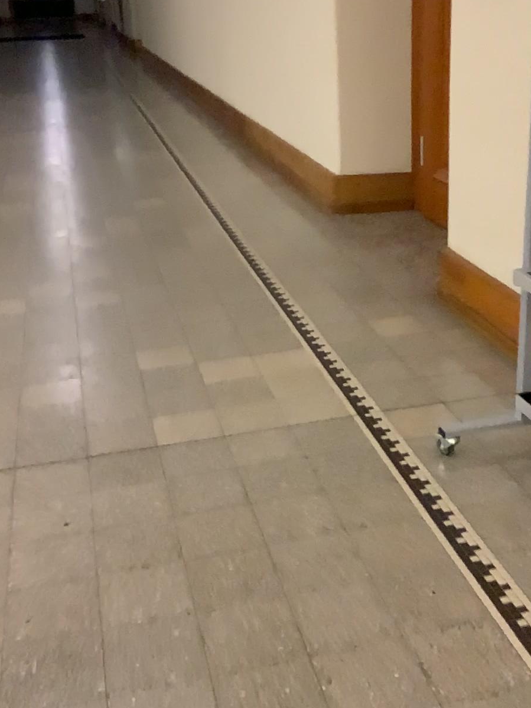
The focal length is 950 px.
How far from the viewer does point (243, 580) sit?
2.16 meters

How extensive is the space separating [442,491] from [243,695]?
856 millimetres

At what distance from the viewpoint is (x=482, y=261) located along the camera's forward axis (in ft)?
11.8

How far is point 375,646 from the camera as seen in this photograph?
6.34 feet

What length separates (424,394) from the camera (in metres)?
3.00

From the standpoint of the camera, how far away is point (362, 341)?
3.46 metres

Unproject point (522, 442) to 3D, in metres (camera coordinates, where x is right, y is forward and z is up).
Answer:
(0.73, 2.67, -0.25)

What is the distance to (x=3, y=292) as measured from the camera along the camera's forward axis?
4.15 metres

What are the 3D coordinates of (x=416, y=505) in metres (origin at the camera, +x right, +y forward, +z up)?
(0.38, 2.40, -0.38)

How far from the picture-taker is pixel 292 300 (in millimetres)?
3888

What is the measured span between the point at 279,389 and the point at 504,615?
1.28m

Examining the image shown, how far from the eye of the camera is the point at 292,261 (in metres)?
4.39

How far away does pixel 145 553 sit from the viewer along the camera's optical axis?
2275 millimetres

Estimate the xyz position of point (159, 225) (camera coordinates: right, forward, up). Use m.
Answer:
(-0.56, 4.96, 0.67)

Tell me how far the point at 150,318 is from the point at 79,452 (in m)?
1.08
